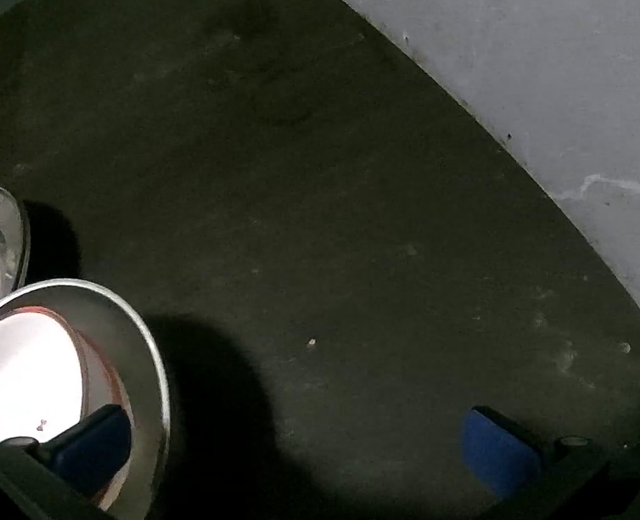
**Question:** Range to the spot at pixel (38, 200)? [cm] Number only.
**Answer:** 29.9

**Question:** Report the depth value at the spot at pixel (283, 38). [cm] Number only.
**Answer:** 33.4

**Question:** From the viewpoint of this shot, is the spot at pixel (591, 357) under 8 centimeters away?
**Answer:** No

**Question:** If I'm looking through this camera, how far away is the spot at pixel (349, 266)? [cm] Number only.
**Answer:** 22.8

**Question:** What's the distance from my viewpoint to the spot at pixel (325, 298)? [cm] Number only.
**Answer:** 22.1

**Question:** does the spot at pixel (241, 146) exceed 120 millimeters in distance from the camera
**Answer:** Yes

